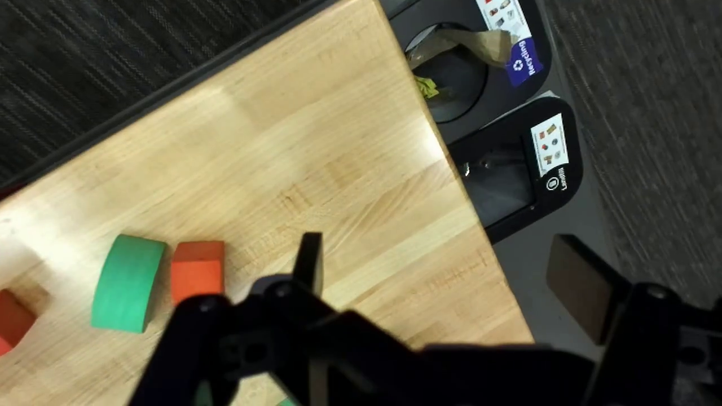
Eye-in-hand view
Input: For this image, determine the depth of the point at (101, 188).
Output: about 0.317 meters
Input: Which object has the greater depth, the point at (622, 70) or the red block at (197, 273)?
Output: the point at (622, 70)
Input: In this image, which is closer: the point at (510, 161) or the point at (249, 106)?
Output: the point at (249, 106)
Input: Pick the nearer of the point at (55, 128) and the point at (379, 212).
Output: the point at (379, 212)
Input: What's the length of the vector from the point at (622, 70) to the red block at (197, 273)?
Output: about 1.792 meters
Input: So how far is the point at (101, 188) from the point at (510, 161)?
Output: about 0.902 meters
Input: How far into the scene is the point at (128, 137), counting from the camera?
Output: about 0.310 meters
